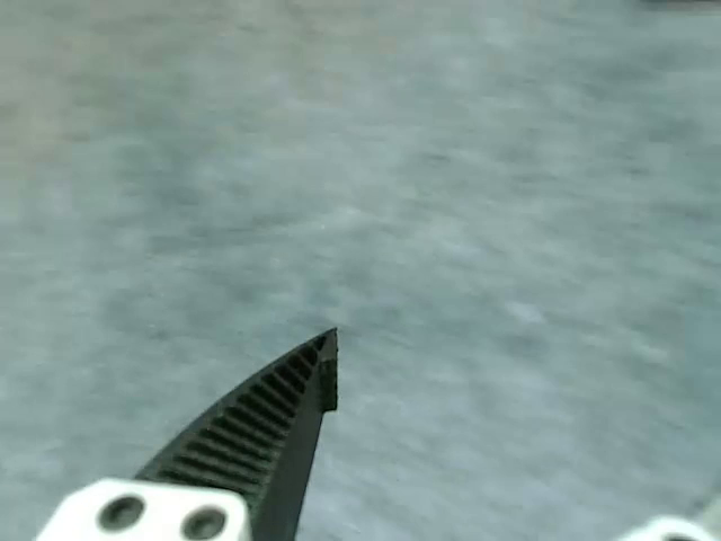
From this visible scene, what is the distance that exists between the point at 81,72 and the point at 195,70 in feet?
0.20

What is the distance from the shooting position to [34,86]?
0.24 meters

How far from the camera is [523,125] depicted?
6.57 inches

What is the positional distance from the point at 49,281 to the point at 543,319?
20.8cm

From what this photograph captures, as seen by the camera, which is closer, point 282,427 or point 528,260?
point 282,427

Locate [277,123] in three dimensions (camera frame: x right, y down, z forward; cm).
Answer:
(-3.2, -5.7, 19.7)

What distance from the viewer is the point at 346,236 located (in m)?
0.18

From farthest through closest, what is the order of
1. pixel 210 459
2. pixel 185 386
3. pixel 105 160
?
pixel 105 160 > pixel 185 386 > pixel 210 459

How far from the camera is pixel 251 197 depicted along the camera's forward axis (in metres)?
0.20

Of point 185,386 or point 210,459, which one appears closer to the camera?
point 210,459

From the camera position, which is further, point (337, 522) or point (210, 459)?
point (337, 522)

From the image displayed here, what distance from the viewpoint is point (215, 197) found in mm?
203

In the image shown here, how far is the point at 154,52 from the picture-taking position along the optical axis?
21.9cm

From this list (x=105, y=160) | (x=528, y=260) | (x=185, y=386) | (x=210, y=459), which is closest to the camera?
(x=210, y=459)

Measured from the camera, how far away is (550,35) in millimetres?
166

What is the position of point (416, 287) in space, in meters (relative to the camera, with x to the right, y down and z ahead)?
(0.019, 0.006, 0.174)

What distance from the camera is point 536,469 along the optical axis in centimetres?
16.0

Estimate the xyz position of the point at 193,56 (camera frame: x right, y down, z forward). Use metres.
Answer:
(-0.069, -0.089, 0.213)

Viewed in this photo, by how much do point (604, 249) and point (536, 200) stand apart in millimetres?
25

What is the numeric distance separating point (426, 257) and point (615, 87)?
0.258 feet

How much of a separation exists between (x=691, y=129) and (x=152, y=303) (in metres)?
0.20

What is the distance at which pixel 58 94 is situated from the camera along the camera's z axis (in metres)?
0.24

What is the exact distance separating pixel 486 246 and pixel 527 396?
0.05 m
